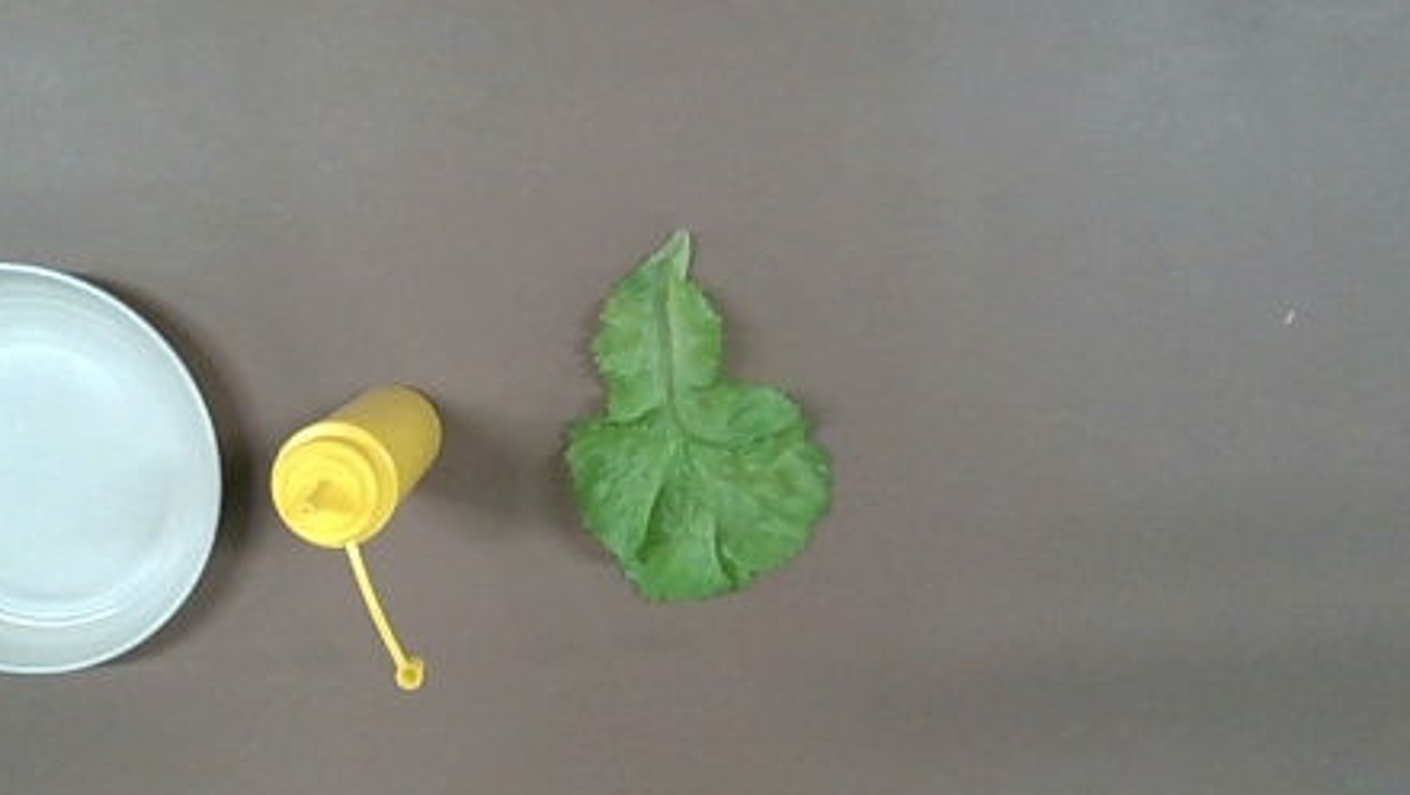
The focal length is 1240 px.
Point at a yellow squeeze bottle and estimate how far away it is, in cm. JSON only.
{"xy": [344, 472], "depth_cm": 44.4}
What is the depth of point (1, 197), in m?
0.585
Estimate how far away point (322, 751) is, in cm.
62.8
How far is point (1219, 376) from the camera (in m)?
0.574
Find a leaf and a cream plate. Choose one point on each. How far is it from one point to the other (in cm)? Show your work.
Leaf: pixel (700, 472), depth ≈ 57.6 cm
Cream plate: pixel (17, 456), depth ≈ 60.2 cm
Difference across the image ≈ 32.9 cm
Depth difference = 60.2 - 57.6 = 2.6 cm
Distance = sqrt(difference across the image^2 + depth difference^2) = sqrt(32.9^2 + 2.6^2) = 33.0 cm
